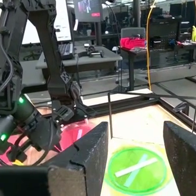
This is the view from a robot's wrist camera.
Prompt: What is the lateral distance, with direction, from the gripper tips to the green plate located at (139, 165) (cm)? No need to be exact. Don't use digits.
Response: right three centimetres

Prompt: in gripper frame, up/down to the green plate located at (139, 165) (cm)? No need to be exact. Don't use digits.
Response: down twenty-one centimetres

